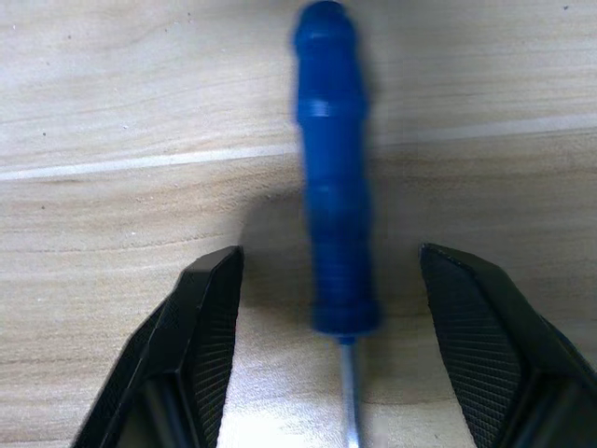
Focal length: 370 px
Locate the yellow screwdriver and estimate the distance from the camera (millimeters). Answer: I can't tell, because I don't see any yellow screwdriver.
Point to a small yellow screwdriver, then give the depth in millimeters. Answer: I can't tell, because I don't see any small yellow screwdriver.
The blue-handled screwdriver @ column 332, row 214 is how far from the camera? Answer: 95 mm
